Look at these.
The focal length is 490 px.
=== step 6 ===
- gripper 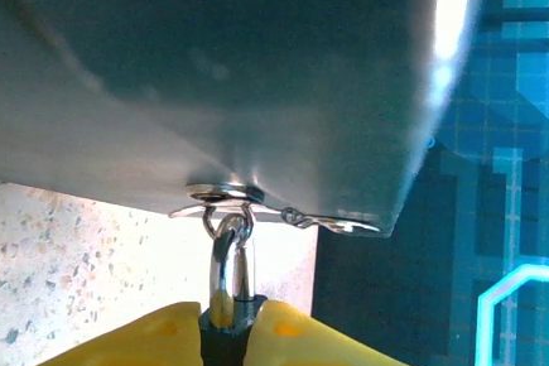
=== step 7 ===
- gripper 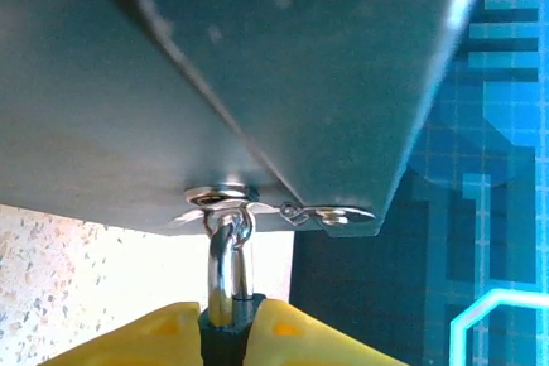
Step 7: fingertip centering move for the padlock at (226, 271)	Right 0.0 inches; up 0.6 inches
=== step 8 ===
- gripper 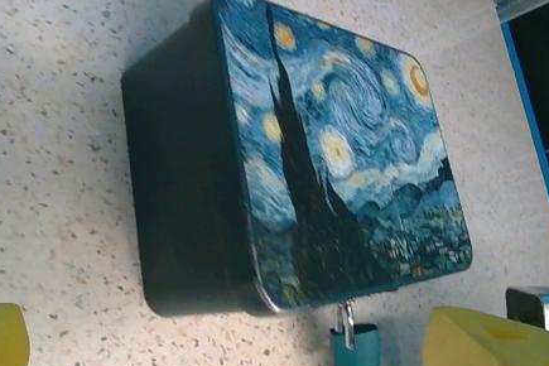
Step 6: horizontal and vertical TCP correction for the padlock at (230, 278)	Right 0.0 inches; up 0.5 inches
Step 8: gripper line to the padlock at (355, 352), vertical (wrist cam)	Down 5.1 inches
